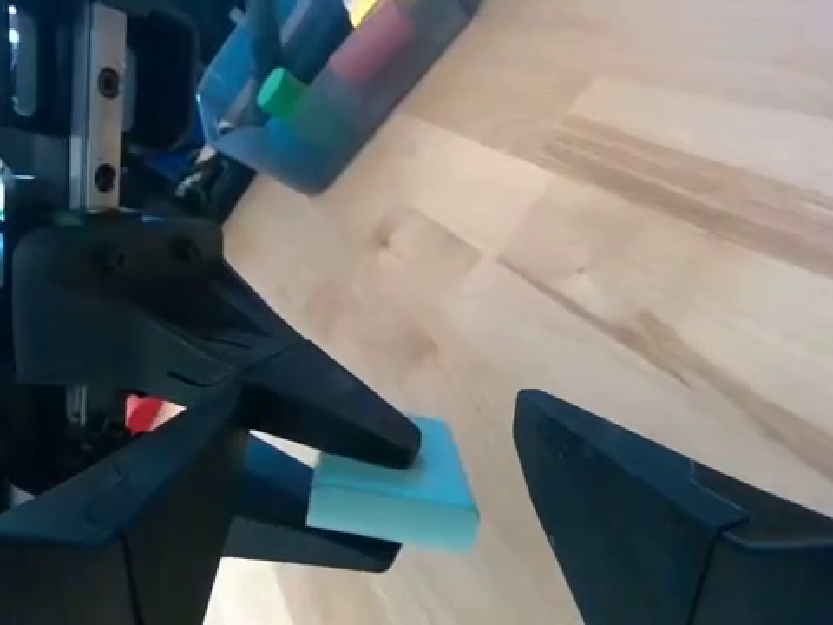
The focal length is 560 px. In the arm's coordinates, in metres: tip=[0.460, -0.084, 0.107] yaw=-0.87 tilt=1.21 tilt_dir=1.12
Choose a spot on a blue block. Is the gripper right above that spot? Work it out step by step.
Blue block: at (408, 506)
Going straight down, the gripper lands at: (389, 416)
Offset right in the image ~ 0.001 m
Offset up in the image ~ -0.016 m
Image right, in the arm's axes = (cos(yaw), sin(yaw)) = (cos(-0.87), sin(-0.87)) = (0.645, -0.764)
Image up, in the arm's axes = (-sin(yaw), cos(yaw)) = (0.764, 0.645)
Move = offset right * image right + offset up * image up = 0.001 * (0.645, -0.764) + (-0.016) * (0.764, 0.645) = (-0.012, -0.011) m
Target = tip + move = (0.460, -0.084) + (-0.012, -0.011) = (0.448, -0.095) m
Length of the move = sqrt((-0.012)**2 + (-0.011)**2) = 0.016 m
Lined up (within 0.02 m)? 0.016 < 0.02, so yes
